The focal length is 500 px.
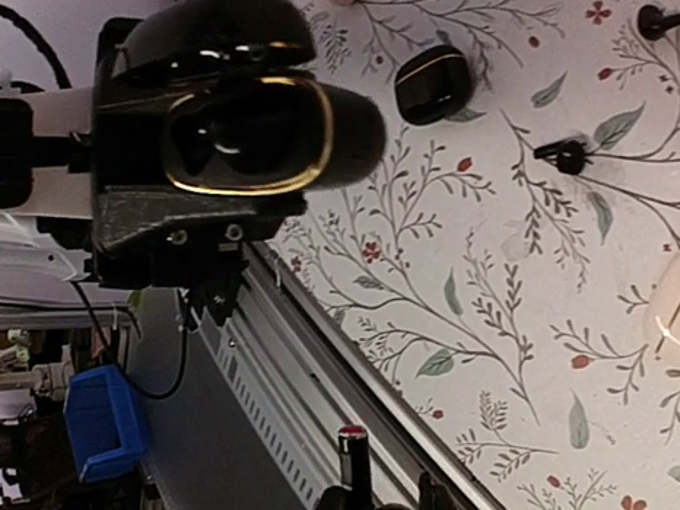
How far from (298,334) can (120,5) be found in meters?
0.484

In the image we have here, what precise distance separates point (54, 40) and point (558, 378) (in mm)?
657

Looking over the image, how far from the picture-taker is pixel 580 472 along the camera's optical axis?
0.729 ft

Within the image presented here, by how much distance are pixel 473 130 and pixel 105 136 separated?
209 mm

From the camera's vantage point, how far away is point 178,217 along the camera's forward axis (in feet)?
0.447

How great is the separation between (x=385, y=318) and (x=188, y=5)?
10.98 inches

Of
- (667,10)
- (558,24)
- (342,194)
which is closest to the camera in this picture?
(667,10)

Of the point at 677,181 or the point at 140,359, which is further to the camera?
the point at 140,359

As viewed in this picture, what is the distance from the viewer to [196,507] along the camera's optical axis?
2.015 ft

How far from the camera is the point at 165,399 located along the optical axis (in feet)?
2.236

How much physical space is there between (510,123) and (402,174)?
0.087 meters

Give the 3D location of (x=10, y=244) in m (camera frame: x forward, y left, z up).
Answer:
(0.376, 0.292, 0.009)

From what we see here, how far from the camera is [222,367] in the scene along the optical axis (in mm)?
528

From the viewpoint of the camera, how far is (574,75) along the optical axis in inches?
9.09

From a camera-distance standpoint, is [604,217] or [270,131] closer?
[270,131]

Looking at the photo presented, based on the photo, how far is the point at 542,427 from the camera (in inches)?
9.55

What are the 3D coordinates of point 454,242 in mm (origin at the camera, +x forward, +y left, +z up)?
(293, -69, 7)

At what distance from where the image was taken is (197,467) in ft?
1.964

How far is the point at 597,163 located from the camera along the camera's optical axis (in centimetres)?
22.3

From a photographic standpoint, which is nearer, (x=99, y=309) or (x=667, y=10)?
(x=667, y=10)

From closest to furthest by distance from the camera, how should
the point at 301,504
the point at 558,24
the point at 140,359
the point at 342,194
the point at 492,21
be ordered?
the point at 558,24 < the point at 492,21 < the point at 342,194 < the point at 301,504 < the point at 140,359

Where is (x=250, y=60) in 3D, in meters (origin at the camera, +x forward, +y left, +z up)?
(0.079, 0.016, 0.033)

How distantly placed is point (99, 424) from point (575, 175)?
3.143 ft
